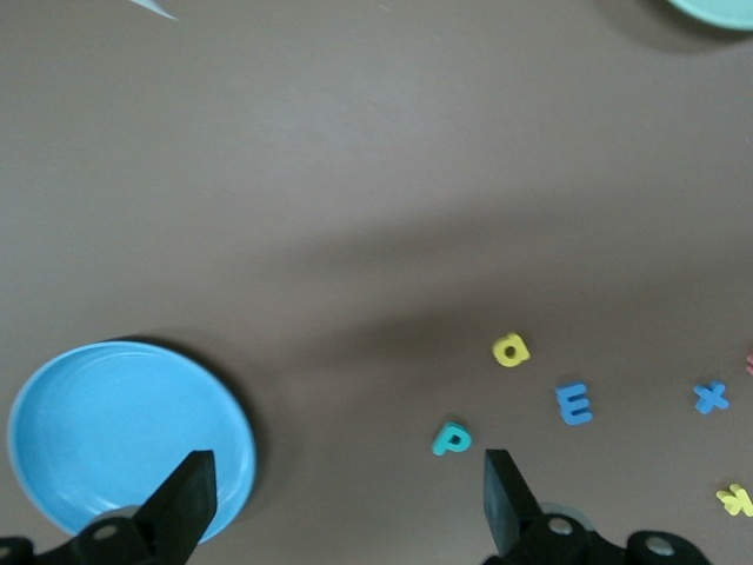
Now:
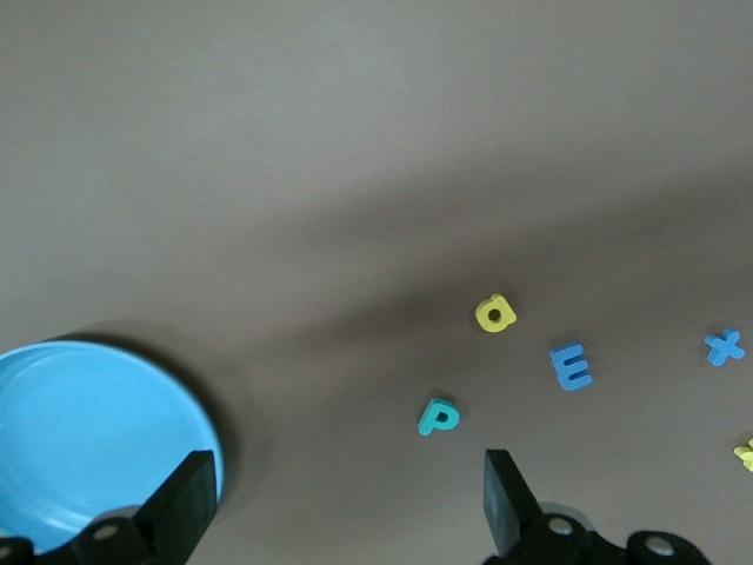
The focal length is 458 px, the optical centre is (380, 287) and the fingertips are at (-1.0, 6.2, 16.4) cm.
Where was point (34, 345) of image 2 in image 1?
[96, 344]
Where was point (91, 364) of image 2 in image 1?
[144, 364]
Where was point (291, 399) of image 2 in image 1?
[319, 410]
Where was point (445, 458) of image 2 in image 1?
[454, 478]
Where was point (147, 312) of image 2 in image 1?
[200, 321]
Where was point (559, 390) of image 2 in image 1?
[562, 424]
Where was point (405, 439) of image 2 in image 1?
[419, 457]
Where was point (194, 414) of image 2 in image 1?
[233, 417]
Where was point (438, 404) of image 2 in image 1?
[453, 428]
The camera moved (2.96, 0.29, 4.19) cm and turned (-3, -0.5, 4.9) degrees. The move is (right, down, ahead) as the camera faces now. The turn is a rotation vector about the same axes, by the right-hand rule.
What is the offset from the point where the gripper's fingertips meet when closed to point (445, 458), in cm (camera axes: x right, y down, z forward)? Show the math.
Match in image 1: (454, 478)
Lens distortion: small
Corrected for the turn = (454, 478) rotated by (3, 0.5, -4.9) degrees = (471, 444)
Shift in x = 471 - 445 = 26 px
Pixels from centre = 471 - 380 = 91 px
Depth = (focal length * move right - pixels from centre * move ahead) / shift = (458 * 2.96 - 91 * 4.19) / 26 = (1355.68 - 381.29) / 26 = 974.39 / 26 = 37.5 cm
Right of the camera = (x - centre x) * depth / focal length = (445 - 380) * 37.5 / 458 = 5.3 cm
Down from the camera = (y - centre y) * depth / focal length = (458 - 287) * 37.5 / 458 = 14.0 cm
From the fingertips = (right, down, depth) - fingertips = (5.3, 14.0, 37.5) - (-1.0, 6.2, 16.4) = (6.3, 7.8, 21.1) cm
Would the fingertips close on that exact spot? no
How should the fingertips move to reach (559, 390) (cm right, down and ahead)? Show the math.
Match in image 1: (562, 424)
Lens distortion: small
Corrected for the turn = (562, 424) rotated by (3, 0.5, -4.9) degrees = (574, 383)
Shift in x = 574 - 559 = 15 px
Pixels from centre = 574 - 380 = 194 px
Depth = (focal length * move right - pixels from centre * move ahead) / shift = (458 * 2.96 - 194 * 4.19) / 15 = (1355.68 - 812.86) / 15 = 542.82 / 15 = 36.2 cm
Right of the camera = (x - centre x) * depth / focal length = (559 - 380) * 36.2 / 458 = 14.1 cm
Down from the camera = (y - centre y) * depth / focal length = (390 - 287) * 36.2 / 458 = 8.1 cm
From the fingertips = (right, down, depth) - fingertips = (14.1, 8.1, 36.2) - (-1.0, 6.2, 16.4) = (15.1, 1.9, 19.8) cm
Would the fingertips close on that exact spot? no
